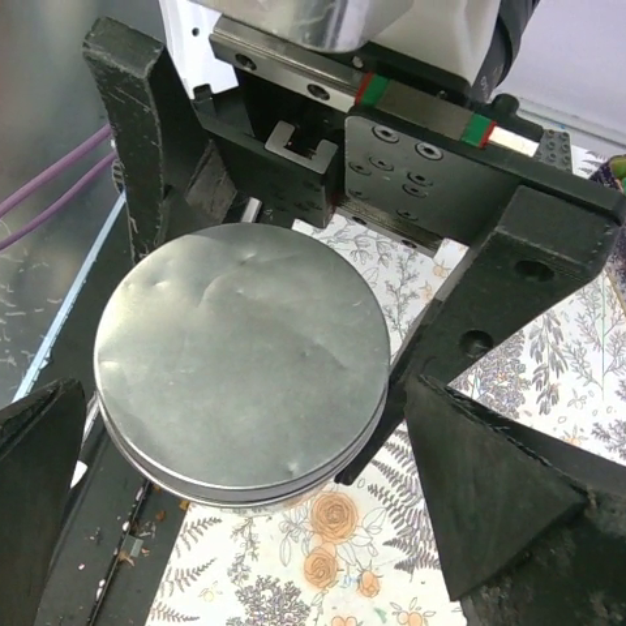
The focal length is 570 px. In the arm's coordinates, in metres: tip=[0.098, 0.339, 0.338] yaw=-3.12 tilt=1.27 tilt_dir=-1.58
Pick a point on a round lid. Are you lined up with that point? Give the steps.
Round lid: pixel (243, 344)
Going straight down, the gripper lands at: (243, 390)
Error right in the picture ≈ -0.001 m
Error up in the picture ≈ 0.013 m
Picture right, in the arm's axes = (cos(yaw), sin(yaw)) = (cos(-3.12), sin(-3.12)) = (-1.000, -0.022)
Picture up, in the arm's axes = (-sin(yaw), cos(yaw)) = (0.022, -1.000)
Move = error right · picture right + error up · picture up = -0.001 · (-1.000, -0.022) + 0.013 · (0.022, -1.000) = (0.001, -0.013) m
Target = tip + move = (0.098, 0.339) + (0.001, -0.013) = (0.099, 0.326) m
Length of the move = √(0.001² + (-0.013)²) = 0.013 m
Lined up (within 0.02 m)? 0.013 < 0.02, so yes
